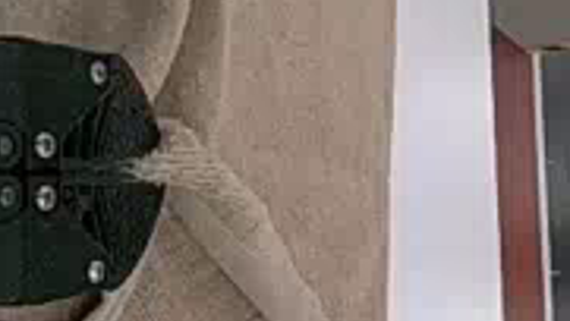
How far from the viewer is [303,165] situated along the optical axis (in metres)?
0.36

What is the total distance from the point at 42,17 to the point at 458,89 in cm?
34.6

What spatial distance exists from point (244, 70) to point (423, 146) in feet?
0.60

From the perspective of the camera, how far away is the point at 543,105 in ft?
10.32

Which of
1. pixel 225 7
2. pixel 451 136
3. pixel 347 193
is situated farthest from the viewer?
pixel 451 136

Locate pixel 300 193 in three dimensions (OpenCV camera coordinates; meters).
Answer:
(0.010, 0.017, 0.361)

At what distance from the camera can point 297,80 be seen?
369 mm

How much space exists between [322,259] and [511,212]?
8.164 feet

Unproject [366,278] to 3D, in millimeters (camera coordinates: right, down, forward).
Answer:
(48, 68, 393)

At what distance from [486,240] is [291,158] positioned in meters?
0.24

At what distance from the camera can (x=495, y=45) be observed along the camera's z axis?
8.933 ft

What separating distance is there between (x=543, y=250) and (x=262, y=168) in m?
2.86

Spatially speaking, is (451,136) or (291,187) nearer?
(291,187)

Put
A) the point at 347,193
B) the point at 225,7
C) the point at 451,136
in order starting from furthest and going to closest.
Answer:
the point at 451,136 → the point at 347,193 → the point at 225,7

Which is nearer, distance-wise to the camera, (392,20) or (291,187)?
(291,187)

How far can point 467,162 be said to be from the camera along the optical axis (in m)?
0.53

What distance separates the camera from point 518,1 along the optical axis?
2.48 metres

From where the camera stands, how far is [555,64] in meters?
3.37

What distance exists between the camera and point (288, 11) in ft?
1.21

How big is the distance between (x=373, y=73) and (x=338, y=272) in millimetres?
124

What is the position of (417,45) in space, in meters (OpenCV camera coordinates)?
(0.097, -0.084, 0.489)

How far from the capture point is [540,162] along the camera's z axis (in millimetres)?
2993
